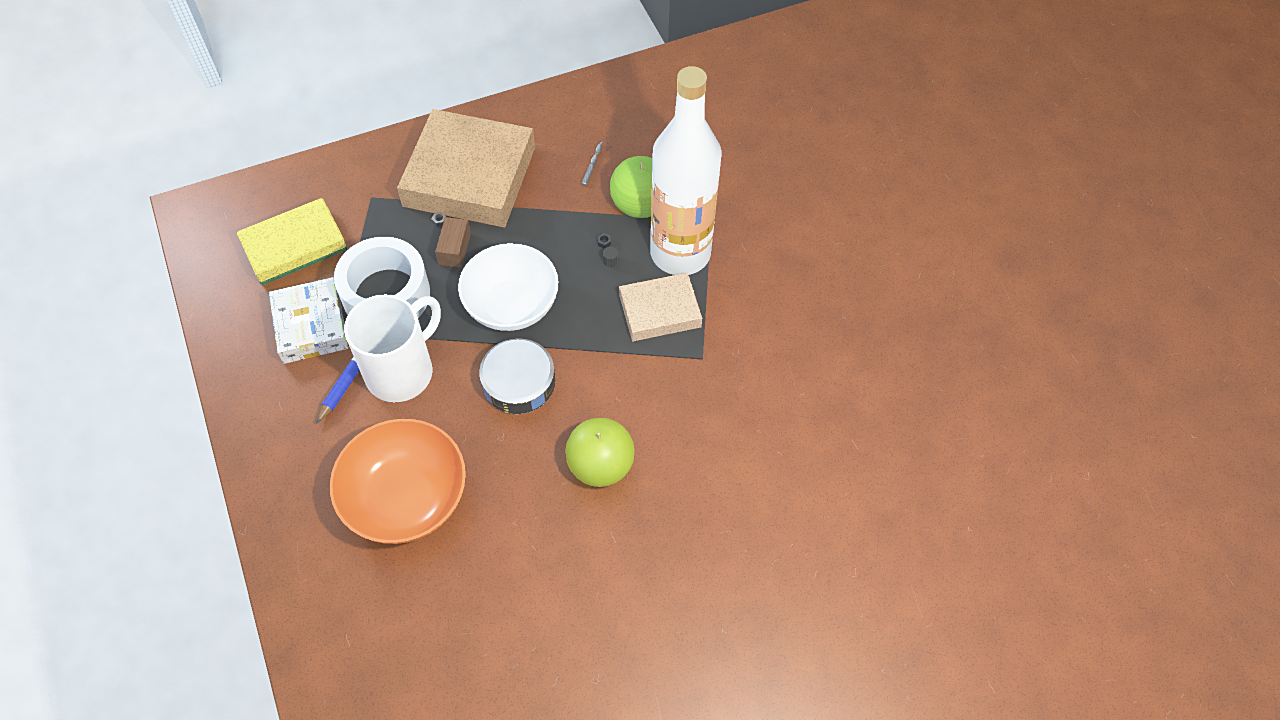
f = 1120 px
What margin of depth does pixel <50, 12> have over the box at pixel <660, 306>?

approx. 1.36 m

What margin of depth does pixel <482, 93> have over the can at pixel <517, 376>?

approx. 1.30 m

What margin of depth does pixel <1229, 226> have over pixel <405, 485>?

approx. 0.19 m

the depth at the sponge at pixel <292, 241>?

approx. 1.37 m

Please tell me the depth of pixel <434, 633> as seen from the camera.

approx. 1.16 m

